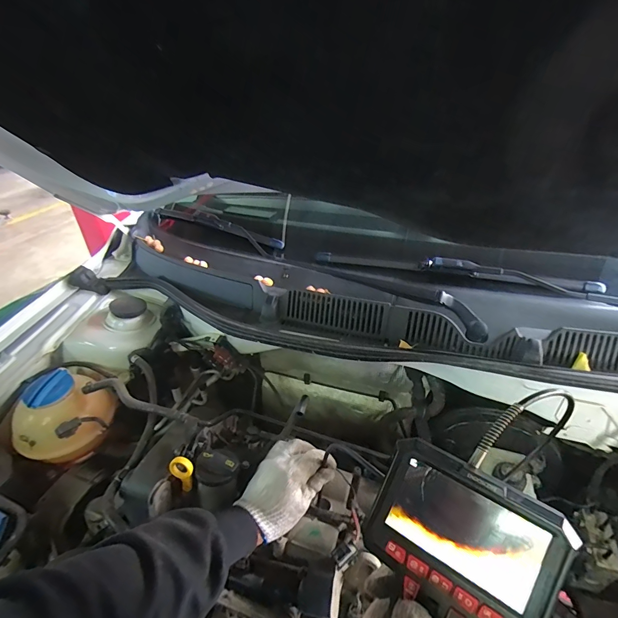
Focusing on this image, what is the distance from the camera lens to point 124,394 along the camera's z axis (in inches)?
24.61

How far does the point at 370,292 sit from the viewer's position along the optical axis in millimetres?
722

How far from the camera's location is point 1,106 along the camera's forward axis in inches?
18.74

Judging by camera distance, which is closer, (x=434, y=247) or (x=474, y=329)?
(x=474, y=329)

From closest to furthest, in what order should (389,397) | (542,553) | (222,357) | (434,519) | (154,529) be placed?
(542,553), (434,519), (154,529), (222,357), (389,397)

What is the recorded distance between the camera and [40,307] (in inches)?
32.40

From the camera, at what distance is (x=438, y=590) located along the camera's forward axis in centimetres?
25.5

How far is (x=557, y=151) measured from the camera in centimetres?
32.2

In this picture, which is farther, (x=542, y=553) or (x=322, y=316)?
(x=322, y=316)

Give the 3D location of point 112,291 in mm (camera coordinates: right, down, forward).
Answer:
(-491, -43, 890)

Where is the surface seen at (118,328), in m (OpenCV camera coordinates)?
(-0.422, 0.044, 0.789)

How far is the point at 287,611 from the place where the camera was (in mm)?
468

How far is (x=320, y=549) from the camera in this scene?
507 mm

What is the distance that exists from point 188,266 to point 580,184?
2.528ft

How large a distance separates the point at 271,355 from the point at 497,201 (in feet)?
2.294

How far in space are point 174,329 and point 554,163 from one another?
760 millimetres

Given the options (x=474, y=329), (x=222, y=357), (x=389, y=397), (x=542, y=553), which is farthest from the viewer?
(x=389, y=397)

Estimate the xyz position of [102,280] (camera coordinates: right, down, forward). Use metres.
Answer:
(-0.511, -0.071, 0.881)

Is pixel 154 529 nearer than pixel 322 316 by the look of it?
Yes

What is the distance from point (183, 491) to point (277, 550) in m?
0.162

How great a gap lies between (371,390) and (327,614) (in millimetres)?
532

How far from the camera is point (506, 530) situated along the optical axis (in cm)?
25.1

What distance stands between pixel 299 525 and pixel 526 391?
0.435 metres
